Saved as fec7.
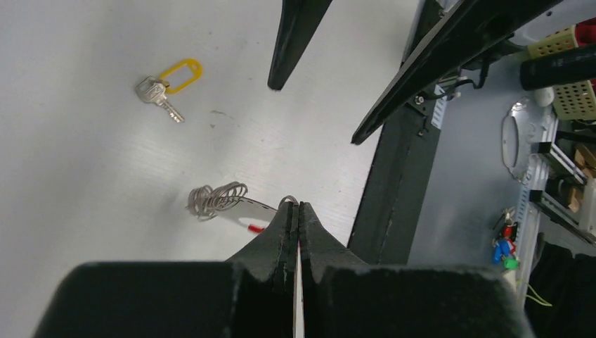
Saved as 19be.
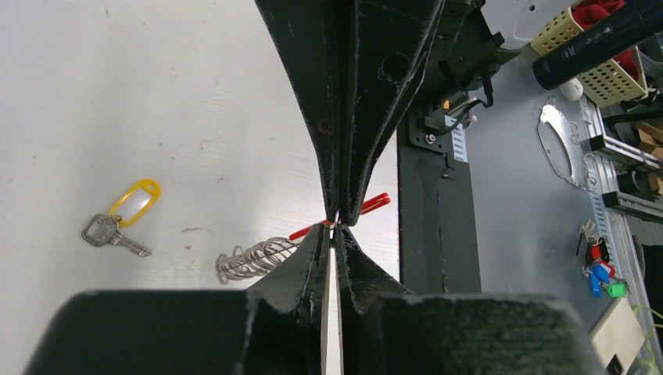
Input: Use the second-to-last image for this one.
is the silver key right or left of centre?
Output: left
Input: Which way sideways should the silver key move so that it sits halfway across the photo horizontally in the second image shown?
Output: right
